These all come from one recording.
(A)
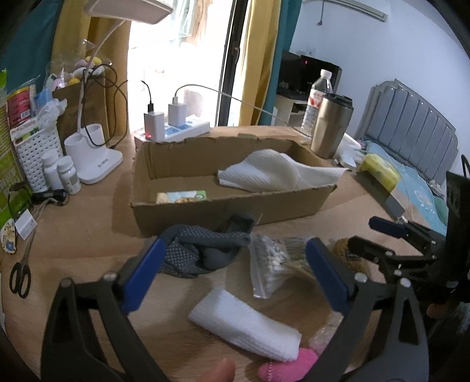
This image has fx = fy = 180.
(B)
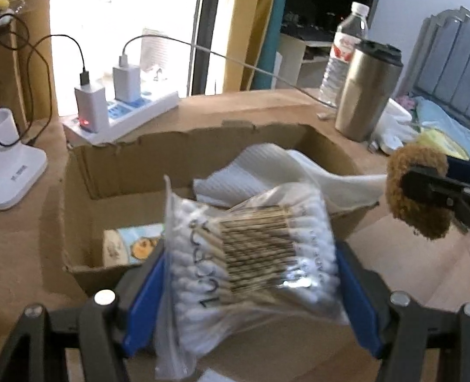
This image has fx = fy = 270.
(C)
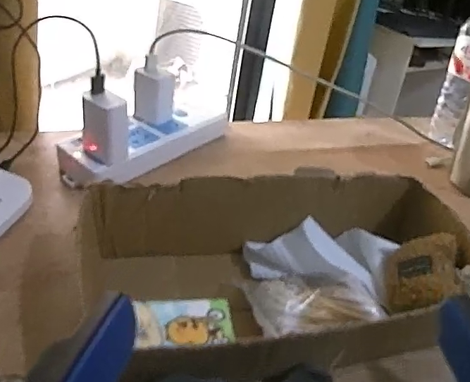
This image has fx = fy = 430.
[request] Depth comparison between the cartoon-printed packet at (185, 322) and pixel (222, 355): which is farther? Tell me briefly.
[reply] The farther one is the cartoon-printed packet at (185, 322).
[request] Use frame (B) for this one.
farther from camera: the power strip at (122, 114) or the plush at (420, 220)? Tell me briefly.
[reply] The power strip is the farther one.
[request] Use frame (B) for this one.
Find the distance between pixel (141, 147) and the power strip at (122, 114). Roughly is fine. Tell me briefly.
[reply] roughly 5 in
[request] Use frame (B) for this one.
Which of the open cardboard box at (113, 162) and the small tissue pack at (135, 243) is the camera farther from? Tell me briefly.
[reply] Probably the open cardboard box.
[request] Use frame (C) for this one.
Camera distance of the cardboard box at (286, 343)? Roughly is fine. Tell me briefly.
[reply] 8 in or so.
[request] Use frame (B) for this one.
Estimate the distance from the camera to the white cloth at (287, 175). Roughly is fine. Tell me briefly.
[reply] Depth: 10 in.
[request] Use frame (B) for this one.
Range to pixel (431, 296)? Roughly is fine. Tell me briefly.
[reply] Somewhere near 8 in.
